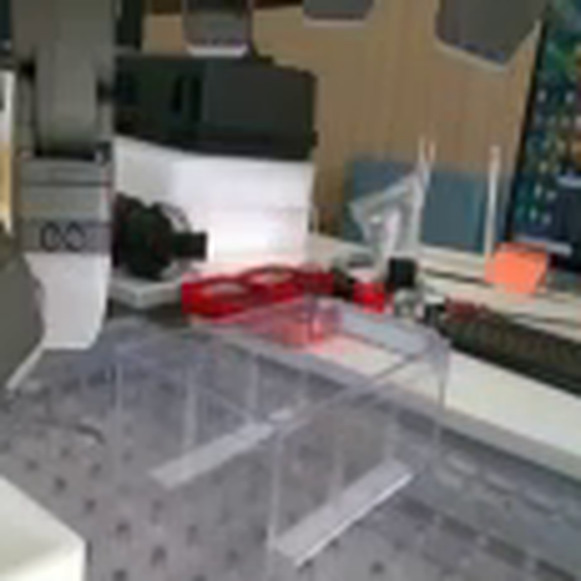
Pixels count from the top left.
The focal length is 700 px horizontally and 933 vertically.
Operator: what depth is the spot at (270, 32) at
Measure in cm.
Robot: 340.8
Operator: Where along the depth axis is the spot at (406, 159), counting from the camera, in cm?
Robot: 308.1
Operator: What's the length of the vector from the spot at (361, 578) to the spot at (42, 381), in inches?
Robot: 10.0
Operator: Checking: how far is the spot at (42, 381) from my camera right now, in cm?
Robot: 46.9
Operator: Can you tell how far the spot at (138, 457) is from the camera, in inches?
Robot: 13.6
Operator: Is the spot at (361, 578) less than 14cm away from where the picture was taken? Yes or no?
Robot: No.
